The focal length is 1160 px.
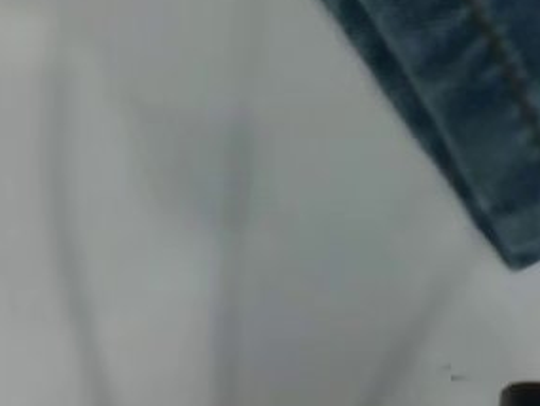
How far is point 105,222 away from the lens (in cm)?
23.2

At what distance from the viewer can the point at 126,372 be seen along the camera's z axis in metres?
0.253

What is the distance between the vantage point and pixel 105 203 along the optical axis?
9.03 inches

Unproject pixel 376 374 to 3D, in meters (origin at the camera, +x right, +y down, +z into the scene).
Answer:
(0.024, 0.038, 0.256)

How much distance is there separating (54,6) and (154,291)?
0.065 metres

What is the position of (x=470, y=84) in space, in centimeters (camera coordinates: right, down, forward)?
(3.6, -2.1, 20.5)

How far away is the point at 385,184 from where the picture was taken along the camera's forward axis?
22.9cm

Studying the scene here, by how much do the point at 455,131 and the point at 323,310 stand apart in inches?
2.13

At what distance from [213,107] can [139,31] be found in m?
0.020

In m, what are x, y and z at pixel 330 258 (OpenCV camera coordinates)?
(0.012, 0.012, 0.238)

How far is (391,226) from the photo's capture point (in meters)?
0.234

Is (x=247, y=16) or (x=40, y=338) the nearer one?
(x=247, y=16)

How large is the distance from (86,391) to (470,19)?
0.387ft

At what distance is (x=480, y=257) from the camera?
0.238 metres

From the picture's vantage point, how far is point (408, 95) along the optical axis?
8.33 inches

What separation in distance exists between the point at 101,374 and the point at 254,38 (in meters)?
0.086

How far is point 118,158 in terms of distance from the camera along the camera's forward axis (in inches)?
8.81

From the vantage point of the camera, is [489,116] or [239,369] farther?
[239,369]

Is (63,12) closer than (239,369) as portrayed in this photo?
Yes

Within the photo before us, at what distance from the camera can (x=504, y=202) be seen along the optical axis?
0.721 feet

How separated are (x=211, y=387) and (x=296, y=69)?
3.14 inches
